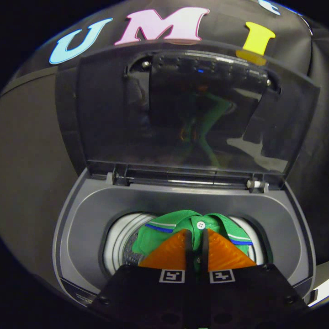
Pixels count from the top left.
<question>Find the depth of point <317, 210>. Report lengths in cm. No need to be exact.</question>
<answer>40 cm.</answer>
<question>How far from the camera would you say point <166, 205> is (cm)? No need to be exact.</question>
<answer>22 cm.</answer>
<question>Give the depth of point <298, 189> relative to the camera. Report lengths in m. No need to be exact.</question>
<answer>0.54 m.</answer>
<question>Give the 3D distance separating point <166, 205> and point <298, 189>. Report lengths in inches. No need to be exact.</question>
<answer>31 in.</answer>
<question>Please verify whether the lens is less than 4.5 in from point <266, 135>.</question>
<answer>No.</answer>
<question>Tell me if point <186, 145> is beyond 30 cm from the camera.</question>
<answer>No.</answer>
